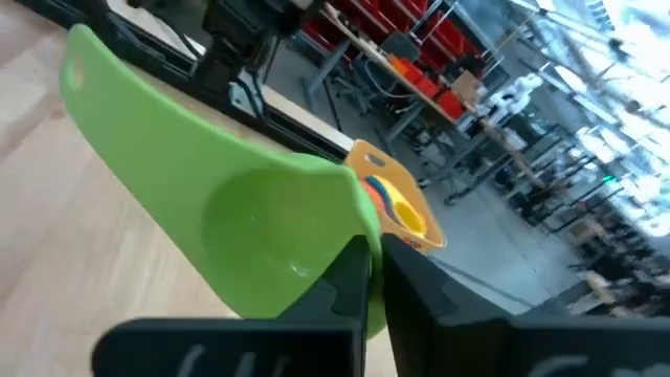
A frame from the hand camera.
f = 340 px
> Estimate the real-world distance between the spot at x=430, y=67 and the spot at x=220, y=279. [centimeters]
409.5 cm
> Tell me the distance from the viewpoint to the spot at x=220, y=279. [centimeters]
12.2 cm
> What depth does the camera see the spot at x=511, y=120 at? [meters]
3.706 m
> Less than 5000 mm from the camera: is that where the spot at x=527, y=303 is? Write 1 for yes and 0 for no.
1
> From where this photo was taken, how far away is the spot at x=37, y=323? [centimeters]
20.3 cm
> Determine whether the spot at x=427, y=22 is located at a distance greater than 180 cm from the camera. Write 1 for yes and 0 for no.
1
